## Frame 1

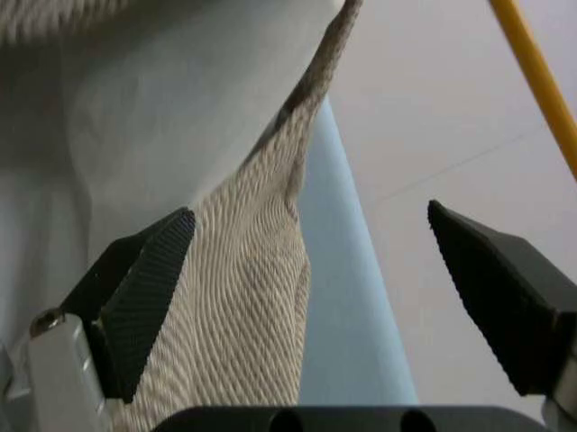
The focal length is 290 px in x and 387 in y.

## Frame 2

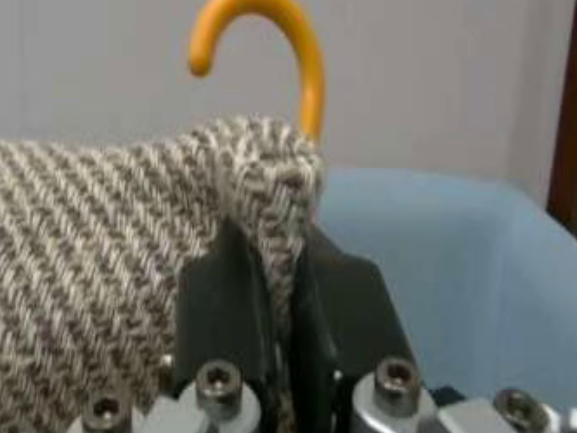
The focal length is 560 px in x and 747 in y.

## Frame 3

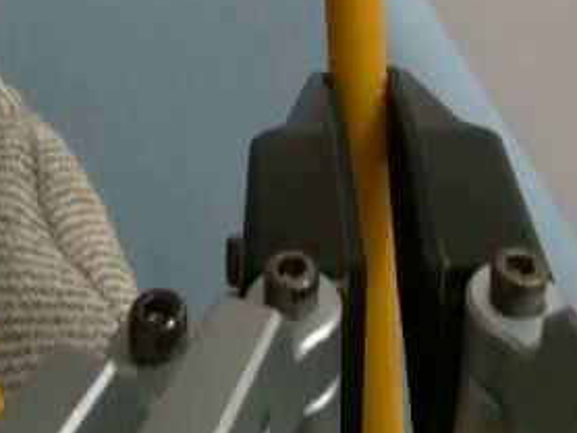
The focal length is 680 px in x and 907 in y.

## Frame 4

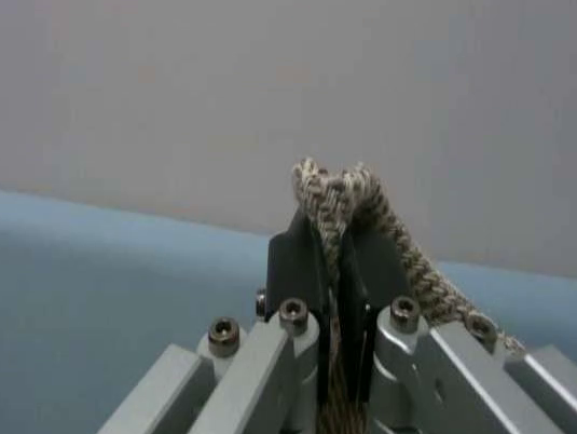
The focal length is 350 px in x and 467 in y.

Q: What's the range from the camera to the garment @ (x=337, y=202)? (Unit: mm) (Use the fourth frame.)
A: Approximately 124 mm.
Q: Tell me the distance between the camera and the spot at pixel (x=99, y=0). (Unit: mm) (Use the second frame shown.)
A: 604 mm.
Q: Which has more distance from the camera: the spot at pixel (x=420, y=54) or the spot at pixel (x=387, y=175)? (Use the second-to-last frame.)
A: The spot at pixel (x=420, y=54) is deeper.
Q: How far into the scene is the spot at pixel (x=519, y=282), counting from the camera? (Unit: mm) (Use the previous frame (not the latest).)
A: 88 mm from the camera.
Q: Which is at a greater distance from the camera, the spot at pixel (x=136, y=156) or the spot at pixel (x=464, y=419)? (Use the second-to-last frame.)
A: That's the spot at pixel (x=136, y=156).
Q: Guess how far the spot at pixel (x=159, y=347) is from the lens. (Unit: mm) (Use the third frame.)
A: About 90 mm.
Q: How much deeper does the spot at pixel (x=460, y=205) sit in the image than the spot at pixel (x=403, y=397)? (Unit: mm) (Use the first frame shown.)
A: Looks like 111 mm.
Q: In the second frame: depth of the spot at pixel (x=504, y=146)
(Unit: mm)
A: The camera is 772 mm from the spot at pixel (x=504, y=146).
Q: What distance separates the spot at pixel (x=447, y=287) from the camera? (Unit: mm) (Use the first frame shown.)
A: The depth is 535 mm.
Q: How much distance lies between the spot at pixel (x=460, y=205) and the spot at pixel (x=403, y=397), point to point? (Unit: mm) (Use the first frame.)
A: I'd say 296 mm.
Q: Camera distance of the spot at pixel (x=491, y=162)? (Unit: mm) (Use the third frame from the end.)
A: It's about 769 mm away.
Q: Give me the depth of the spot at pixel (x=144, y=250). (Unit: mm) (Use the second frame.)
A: Around 142 mm.
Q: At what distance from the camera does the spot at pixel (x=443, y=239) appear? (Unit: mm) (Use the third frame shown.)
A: Roughly 97 mm from the viewpoint.
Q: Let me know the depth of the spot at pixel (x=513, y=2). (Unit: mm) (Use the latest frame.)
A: Roughly 452 mm from the viewpoint.
